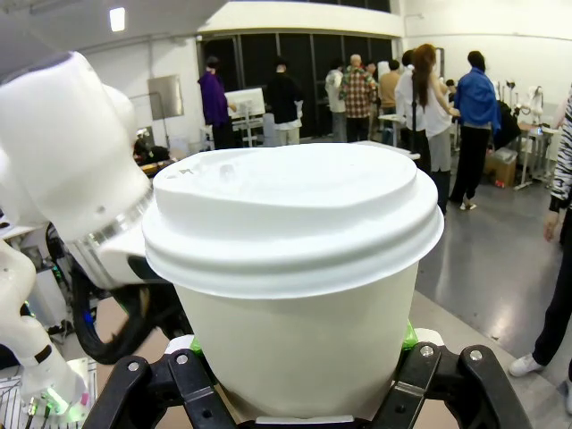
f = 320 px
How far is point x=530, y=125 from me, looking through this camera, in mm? 3402
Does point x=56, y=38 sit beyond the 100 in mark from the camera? Yep.
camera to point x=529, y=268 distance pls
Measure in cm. 211.2
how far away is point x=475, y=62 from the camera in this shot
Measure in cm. 266.1
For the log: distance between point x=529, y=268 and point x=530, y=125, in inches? 98.8
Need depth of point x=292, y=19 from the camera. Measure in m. 5.939
